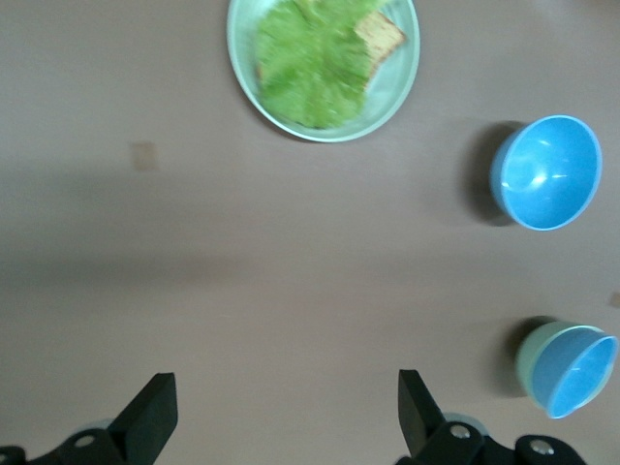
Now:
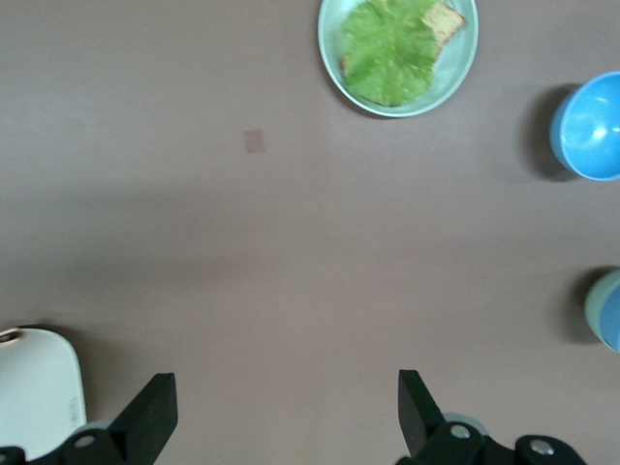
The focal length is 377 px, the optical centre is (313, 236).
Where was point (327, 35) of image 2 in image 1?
[241, 34]
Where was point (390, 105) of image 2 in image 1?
[314, 126]
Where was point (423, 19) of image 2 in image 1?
[356, 30]
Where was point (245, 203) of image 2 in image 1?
[130, 233]
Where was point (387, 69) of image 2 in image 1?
[312, 84]
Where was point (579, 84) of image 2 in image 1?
[524, 124]
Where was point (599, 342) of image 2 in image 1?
[527, 397]
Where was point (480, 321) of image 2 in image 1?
hidden
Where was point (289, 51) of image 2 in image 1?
[192, 49]
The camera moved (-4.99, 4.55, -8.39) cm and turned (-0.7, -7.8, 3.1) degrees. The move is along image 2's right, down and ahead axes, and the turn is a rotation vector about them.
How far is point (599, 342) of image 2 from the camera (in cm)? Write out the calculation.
Match in image 1: (527, 397)
Lens distortion: small
Without the rotation = (527, 397) rotated by (0.7, 7.8, -3.1) degrees = (609, 392)
Parallax in y = 392 - 342 = 50 px
Pixels from centre = 392 - 236 = 156 px
Depth = (focal length × move down - pixels from centre × move ahead) / parallax = (377 × 4.55 - 156 × (-8.39)) / 50 = (1715.35 - (-1308.84)) / 50 = 3024.19 / 50 = 60.5 cm
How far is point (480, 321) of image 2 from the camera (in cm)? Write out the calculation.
Match in image 1: hidden, so can't triangulate
Depth by eye ≈ 58.5 cm
